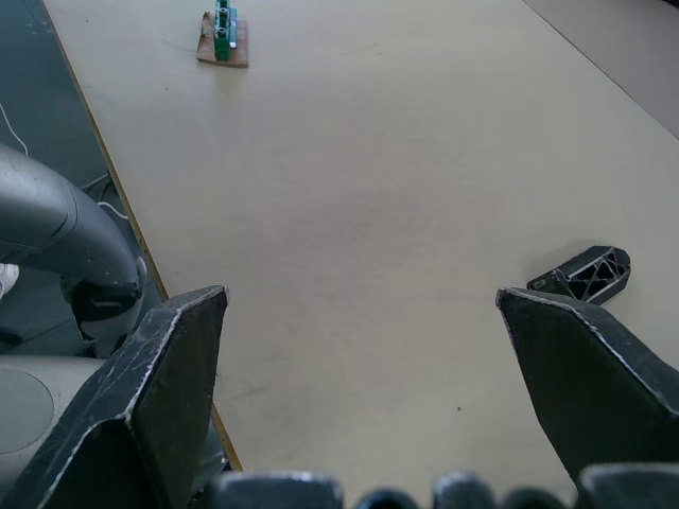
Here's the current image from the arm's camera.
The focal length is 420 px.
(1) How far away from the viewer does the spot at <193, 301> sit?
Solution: The spot at <193, 301> sits about 8.6 cm away.
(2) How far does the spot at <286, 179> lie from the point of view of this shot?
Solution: 21.2 cm.
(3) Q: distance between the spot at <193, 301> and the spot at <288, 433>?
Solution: Roughly 8.7 cm.
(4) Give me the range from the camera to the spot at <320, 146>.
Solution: Approximately 23.0 cm.
